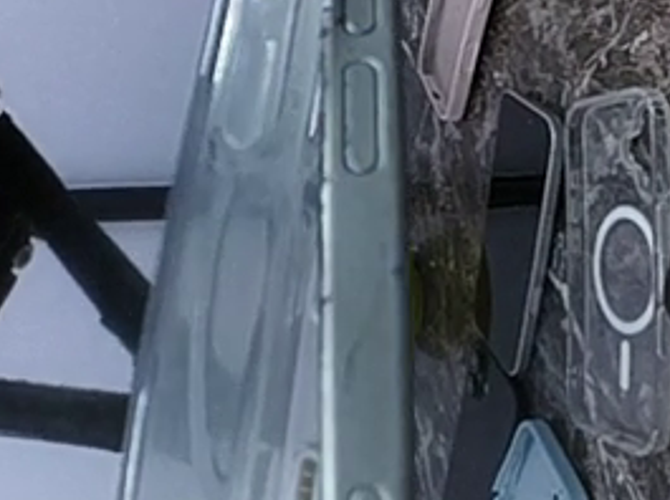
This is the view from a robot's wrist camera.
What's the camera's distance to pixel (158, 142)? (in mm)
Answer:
~961mm.
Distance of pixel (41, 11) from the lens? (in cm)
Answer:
~81.3cm.
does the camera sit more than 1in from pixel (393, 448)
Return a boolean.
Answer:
True
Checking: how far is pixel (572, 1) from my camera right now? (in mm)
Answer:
~400mm.
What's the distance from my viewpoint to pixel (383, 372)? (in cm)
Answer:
~6.5cm.
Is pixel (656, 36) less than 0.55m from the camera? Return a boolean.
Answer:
True
